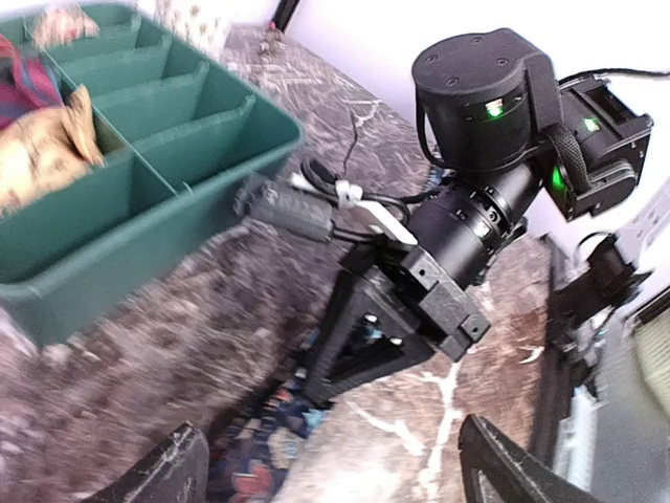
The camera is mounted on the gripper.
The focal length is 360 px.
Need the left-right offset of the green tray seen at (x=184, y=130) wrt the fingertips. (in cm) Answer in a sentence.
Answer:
I'd say 10.0 centimeters left.
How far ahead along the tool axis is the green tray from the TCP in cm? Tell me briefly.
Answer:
Approx. 17.5 centimeters.
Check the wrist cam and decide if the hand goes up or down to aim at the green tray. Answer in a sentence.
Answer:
That's a move up.
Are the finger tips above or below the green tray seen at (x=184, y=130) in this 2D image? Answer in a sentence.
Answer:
The finger tips appear below the green tray seen at (x=184, y=130) in the 2D image.
